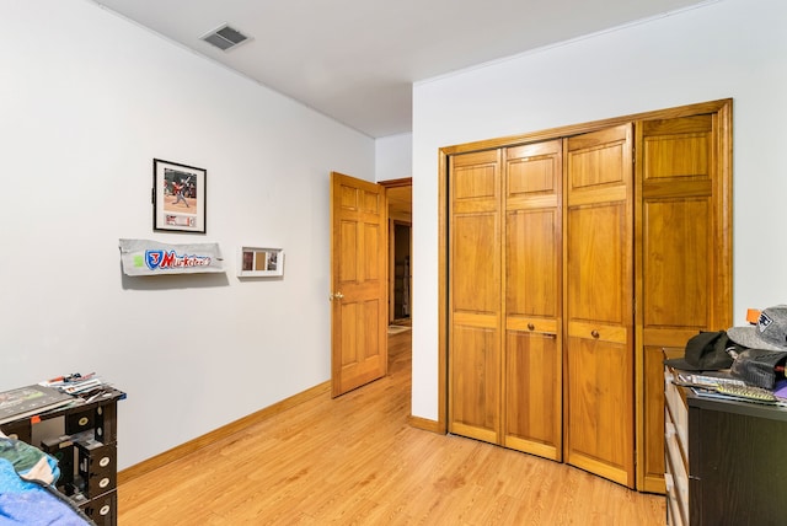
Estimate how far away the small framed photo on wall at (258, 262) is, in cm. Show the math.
Endpoints: (240, 262), (284, 262)
Actual size ~ 34.7 cm
Size in the image = 284 - 240 = 44 px
Focal length ~ 380 px
Distance from the camera = focal length * actual size / size in the image = 380 * 34.7 / 44 = 299.7 cm
